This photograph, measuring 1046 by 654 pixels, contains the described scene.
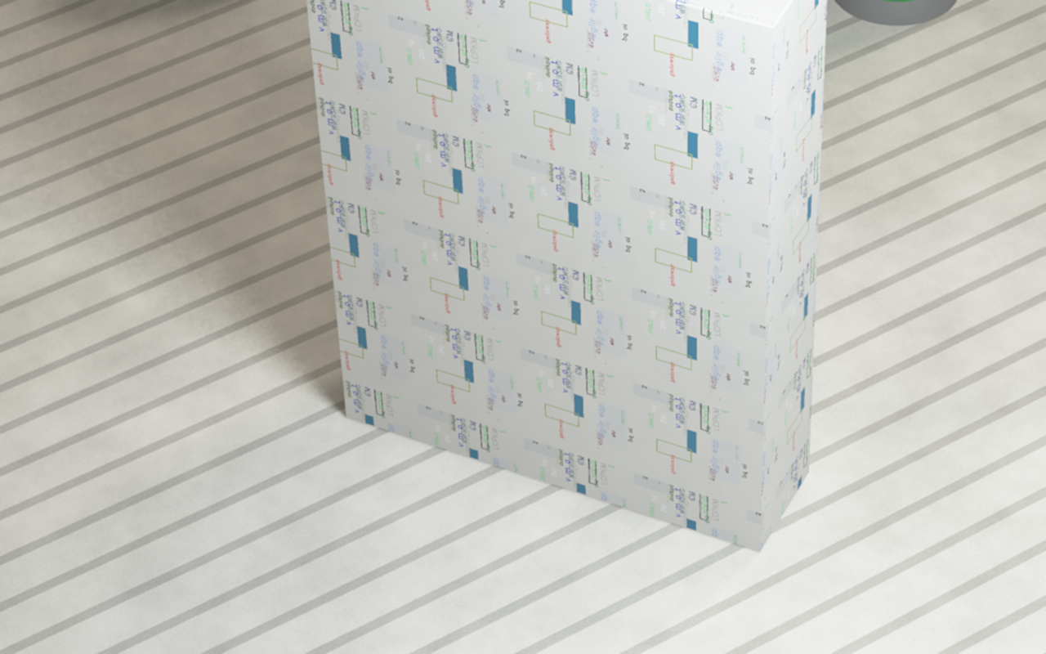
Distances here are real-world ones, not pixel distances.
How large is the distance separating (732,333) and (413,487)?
0.18 metres

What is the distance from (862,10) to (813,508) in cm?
35.7

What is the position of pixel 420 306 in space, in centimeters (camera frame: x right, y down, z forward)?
(-4.3, -0.8, 133.7)

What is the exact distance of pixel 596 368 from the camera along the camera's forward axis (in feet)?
4.30

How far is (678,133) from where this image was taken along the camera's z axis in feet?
3.96

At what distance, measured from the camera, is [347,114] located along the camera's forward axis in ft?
4.21

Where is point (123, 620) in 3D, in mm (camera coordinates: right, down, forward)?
(-167, 122, 1317)

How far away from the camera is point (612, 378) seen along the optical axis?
1310 mm

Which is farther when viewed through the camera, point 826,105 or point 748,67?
point 826,105

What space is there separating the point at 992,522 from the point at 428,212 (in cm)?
27.6

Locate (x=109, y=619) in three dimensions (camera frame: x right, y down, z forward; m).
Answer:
(-0.173, 0.122, 1.318)

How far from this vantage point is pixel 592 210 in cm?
125.4

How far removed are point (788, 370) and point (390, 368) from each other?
0.599 feet

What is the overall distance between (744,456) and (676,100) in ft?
0.58

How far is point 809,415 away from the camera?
1344mm

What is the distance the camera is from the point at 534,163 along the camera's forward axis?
1253 millimetres

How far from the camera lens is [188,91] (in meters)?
1.59

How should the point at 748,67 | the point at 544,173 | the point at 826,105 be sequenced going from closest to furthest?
the point at 748,67
the point at 544,173
the point at 826,105

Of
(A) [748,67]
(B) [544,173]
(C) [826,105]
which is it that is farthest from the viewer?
(C) [826,105]

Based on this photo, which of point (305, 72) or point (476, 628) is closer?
point (476, 628)

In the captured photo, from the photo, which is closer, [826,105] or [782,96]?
[782,96]

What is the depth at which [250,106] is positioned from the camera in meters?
1.58

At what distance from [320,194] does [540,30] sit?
338 millimetres
